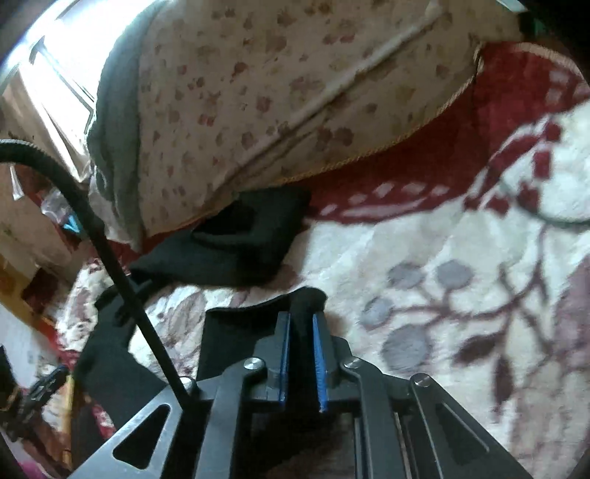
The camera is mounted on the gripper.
Quick one: depth of the point at (151, 271)?
Answer: 27.1 cm, roughly.
Quick one: depth of the point at (146, 155)?
Answer: 42.1 cm, roughly.
Quick one: depth of the point at (348, 189)?
Answer: 23.8 cm, roughly.
Quick one: depth of the point at (368, 82)?
Answer: 19.8 cm, roughly.
